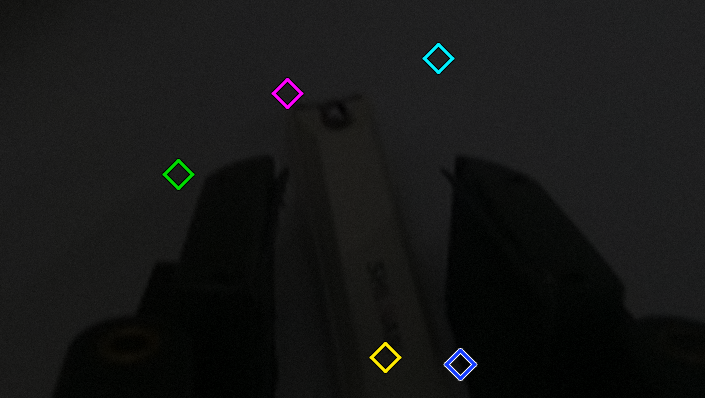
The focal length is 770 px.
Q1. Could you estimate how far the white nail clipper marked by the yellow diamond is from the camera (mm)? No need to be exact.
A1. 97 millimeters.

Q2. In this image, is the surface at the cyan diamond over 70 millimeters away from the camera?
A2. Yes.

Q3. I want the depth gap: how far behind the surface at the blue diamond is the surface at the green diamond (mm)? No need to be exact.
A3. 23 millimeters.

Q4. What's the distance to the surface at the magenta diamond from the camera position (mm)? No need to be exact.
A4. 126 millimeters.

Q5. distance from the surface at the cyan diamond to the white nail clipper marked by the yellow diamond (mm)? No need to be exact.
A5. 56 millimeters.

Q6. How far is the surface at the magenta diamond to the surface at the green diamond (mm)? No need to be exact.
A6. 23 millimeters.

